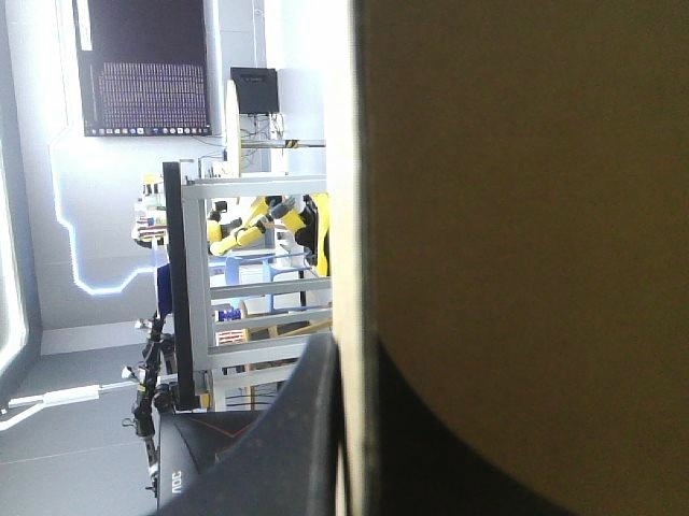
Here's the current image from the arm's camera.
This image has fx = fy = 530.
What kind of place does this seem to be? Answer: It looks like an indoor lab or workshop with pale walls and robotic equipment.
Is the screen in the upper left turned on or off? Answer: It is turned on, with a dark background and a row of small icons along one edge.
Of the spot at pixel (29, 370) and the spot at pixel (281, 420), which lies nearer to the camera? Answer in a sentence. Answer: The spot at pixel (281, 420) is closest.
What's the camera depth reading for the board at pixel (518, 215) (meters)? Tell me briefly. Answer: 0.09 meters, roughly.
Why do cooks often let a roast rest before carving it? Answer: Resting helps the meat hold on to its juices when it is cut.
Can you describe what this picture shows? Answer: A large plain tan surface fills the right side, with dark gripper parts near the bottom and a workshop-like room turned sideways on the left, including a screen, a pale metal frame and yellow-and-black robotic equipment.
